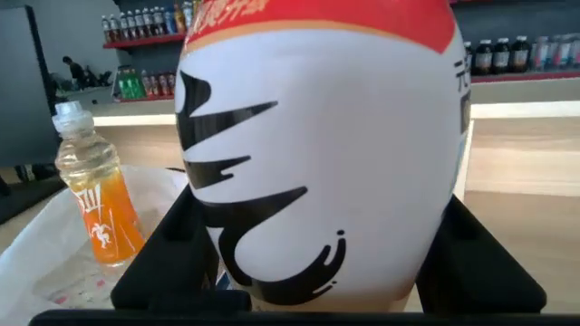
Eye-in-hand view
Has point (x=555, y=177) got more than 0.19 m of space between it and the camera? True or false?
true
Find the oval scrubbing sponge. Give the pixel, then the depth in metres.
This photo doesn't show any oval scrubbing sponge.
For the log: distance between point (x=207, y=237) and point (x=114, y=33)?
2.210 m
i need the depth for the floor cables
The camera can't see the floor cables from here.
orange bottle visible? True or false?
true
